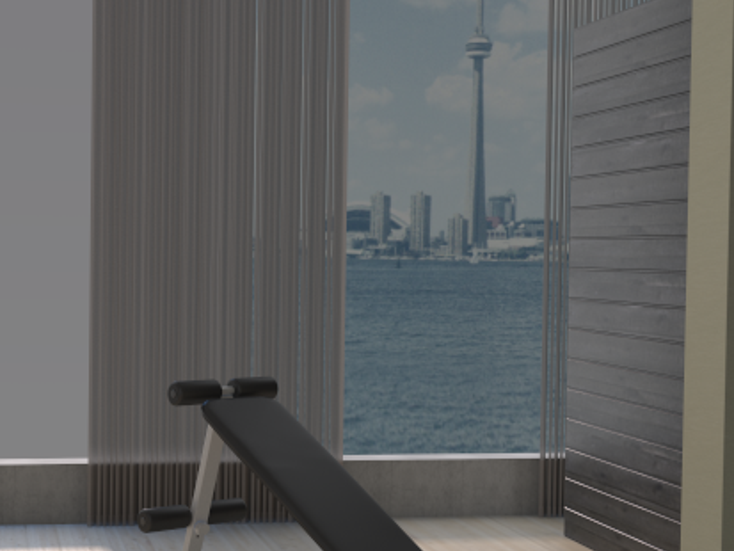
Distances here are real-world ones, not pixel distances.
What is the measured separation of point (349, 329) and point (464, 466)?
99.6 ft

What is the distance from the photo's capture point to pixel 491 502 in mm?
7197

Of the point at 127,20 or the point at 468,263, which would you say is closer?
the point at 127,20

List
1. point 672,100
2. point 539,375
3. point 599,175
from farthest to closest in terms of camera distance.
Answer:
point 539,375
point 599,175
point 672,100

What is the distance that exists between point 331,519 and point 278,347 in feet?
6.88

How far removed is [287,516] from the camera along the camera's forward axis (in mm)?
6918

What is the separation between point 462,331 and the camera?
36.7 metres

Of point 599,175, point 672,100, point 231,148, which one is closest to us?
point 672,100

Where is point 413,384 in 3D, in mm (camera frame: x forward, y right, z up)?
(37083, 1078, -2574)

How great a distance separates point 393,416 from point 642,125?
3149 centimetres

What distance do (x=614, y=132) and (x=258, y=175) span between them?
1562 mm

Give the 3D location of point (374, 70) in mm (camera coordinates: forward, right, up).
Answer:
(37282, 157, 4834)

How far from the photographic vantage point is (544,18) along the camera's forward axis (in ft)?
119

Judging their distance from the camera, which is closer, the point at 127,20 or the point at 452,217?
the point at 127,20

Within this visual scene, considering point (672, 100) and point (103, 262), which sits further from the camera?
point (103, 262)

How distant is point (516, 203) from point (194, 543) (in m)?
31.2

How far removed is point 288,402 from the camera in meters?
6.92

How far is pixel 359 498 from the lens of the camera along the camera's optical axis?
5.06 metres

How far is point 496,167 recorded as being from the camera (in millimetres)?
36484

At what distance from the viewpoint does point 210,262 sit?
6.84 m

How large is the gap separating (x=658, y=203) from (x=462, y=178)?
31.0m

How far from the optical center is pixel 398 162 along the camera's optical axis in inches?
1463

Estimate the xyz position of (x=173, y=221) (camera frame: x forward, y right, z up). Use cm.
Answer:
(675, -83, 23)
